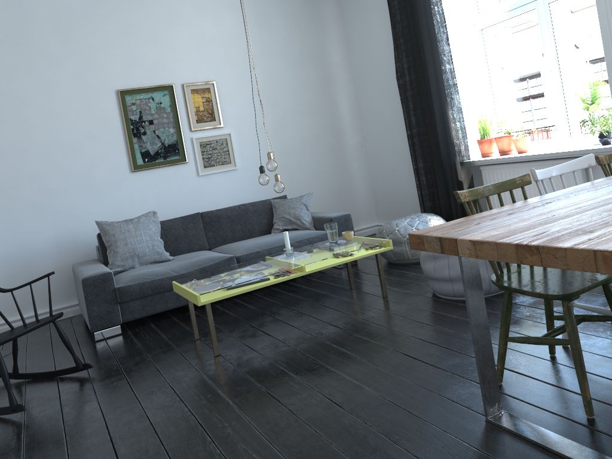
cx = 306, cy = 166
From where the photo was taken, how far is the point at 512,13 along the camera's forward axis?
4.83m

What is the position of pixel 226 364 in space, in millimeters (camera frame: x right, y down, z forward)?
(-444, 1110, 2949)

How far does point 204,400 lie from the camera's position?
2530 millimetres

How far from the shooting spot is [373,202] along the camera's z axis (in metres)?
6.44

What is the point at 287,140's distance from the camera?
19.5 feet

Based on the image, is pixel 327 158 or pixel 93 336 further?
pixel 327 158

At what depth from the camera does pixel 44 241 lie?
4757mm

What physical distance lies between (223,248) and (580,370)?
347 centimetres

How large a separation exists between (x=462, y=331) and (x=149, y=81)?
3.85 m

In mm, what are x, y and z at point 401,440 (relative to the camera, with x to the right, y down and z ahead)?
(348, 993, 1911)

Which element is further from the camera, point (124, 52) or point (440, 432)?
point (124, 52)

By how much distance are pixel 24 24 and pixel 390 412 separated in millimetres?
4563

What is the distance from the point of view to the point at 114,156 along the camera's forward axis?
508 centimetres

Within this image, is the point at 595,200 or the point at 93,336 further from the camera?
the point at 93,336

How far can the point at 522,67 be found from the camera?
4843mm

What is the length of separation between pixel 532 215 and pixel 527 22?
3342mm

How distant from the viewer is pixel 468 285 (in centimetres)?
192

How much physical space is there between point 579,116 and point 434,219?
1.48m

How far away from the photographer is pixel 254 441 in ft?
6.81

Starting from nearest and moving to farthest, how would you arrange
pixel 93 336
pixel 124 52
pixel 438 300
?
pixel 438 300
pixel 93 336
pixel 124 52

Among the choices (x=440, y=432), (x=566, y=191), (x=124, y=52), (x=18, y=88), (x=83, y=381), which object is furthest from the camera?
(x=124, y=52)

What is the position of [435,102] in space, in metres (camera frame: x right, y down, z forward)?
(1.23, -0.61, 5.00)

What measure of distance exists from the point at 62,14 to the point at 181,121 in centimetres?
147
